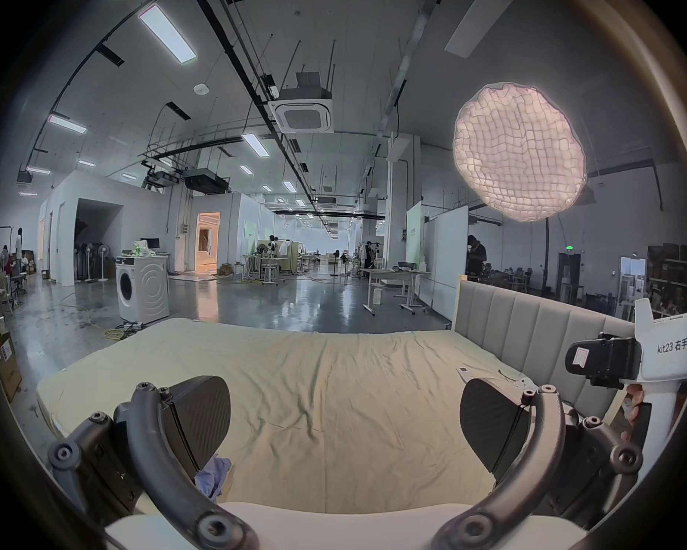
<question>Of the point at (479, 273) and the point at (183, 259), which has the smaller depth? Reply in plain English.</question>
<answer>Closer: the point at (479, 273)</answer>
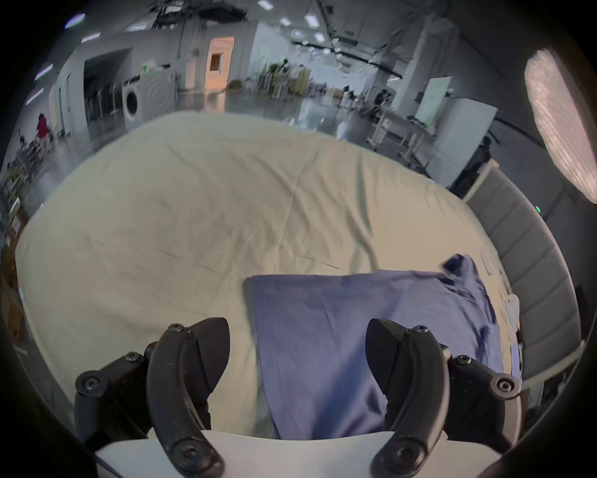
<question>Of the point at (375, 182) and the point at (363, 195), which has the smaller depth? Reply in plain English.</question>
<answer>Closer: the point at (363, 195)</answer>
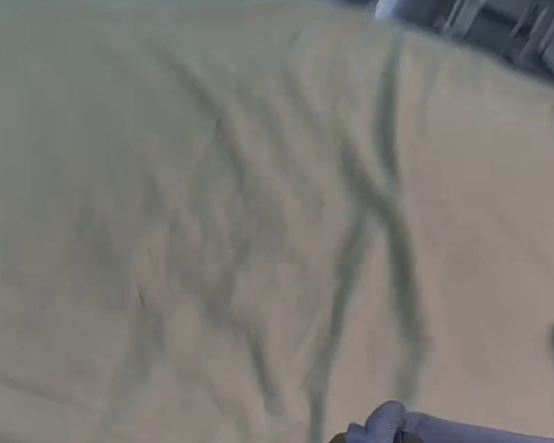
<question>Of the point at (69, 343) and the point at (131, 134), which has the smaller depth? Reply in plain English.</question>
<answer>Closer: the point at (69, 343)</answer>
